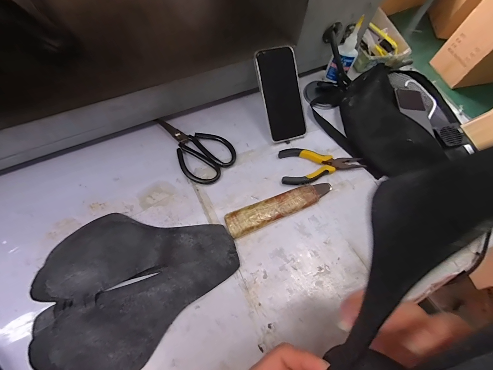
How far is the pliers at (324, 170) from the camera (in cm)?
41.7
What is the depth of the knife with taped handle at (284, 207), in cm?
38.1
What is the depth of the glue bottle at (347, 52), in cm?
46.4
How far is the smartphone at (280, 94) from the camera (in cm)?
42.8
